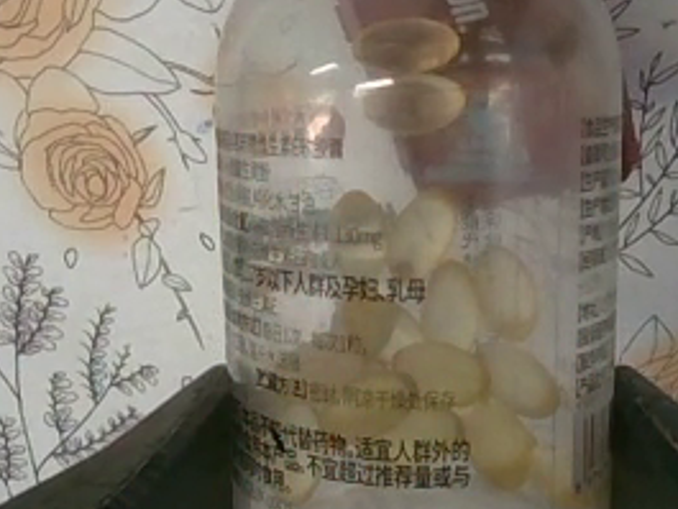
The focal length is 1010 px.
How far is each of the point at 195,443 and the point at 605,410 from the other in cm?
5.0

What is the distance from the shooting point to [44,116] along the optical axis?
20.4 cm

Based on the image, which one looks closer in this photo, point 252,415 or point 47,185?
point 252,415

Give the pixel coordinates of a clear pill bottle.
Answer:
(418, 147)

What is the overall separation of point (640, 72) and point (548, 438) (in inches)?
3.78

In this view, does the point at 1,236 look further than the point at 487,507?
Yes

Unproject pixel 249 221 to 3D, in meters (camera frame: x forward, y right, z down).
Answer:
(0.116, -0.010, -0.004)

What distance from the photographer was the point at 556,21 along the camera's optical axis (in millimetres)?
111

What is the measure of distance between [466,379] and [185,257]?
114 mm

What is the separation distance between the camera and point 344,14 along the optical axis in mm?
108

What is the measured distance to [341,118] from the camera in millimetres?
108

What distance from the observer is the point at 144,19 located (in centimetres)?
19.3

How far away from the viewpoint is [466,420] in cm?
11.1

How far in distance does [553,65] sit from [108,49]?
11.2 centimetres

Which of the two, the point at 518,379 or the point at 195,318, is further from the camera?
the point at 195,318

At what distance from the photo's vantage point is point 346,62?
0.107 metres

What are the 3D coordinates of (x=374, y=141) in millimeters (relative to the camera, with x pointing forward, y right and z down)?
(108, 4, -12)

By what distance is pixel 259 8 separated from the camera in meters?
0.113
